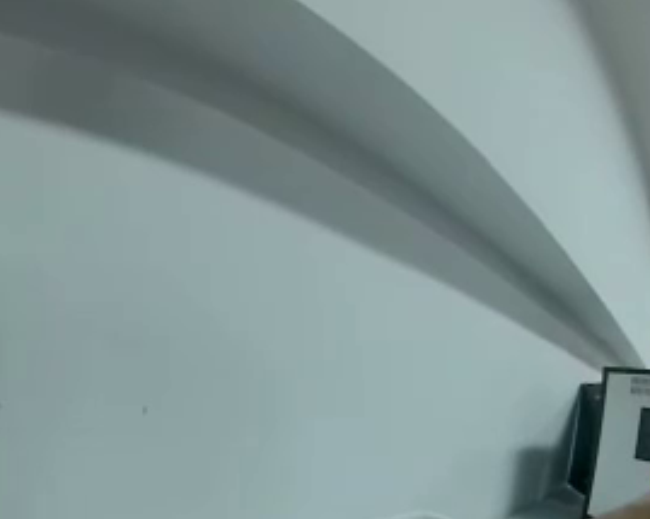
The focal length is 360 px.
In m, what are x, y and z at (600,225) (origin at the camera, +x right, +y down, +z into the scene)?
(0.889, -0.167, 1.048)

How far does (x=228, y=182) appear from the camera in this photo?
48.4 cm

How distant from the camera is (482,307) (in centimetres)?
80.1

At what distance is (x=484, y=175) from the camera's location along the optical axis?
60.4cm

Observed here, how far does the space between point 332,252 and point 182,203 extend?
0.223 m

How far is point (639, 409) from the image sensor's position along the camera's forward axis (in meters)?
0.645

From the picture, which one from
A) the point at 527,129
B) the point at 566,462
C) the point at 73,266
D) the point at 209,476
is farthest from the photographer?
the point at 566,462

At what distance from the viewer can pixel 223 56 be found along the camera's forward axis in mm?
473

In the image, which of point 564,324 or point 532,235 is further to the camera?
point 564,324

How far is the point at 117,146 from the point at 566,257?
0.904m

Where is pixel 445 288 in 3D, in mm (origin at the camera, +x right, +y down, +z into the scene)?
(244, 52, 723)

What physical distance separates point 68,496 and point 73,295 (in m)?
0.219

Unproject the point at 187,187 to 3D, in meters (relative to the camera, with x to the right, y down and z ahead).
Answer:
(-0.164, -0.091, 0.452)

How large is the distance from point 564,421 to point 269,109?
1.432m

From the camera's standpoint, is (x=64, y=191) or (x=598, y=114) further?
(x=598, y=114)

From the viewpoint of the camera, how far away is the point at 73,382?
1.127 ft

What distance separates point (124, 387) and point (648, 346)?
290.7 cm

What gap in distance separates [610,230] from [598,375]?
32.36 inches

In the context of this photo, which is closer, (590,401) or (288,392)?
(288,392)

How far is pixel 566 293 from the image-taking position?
3.382 ft

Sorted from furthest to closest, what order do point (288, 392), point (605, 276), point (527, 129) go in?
1. point (605, 276)
2. point (527, 129)
3. point (288, 392)

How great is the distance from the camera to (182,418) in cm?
40.2

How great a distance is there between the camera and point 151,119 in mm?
437
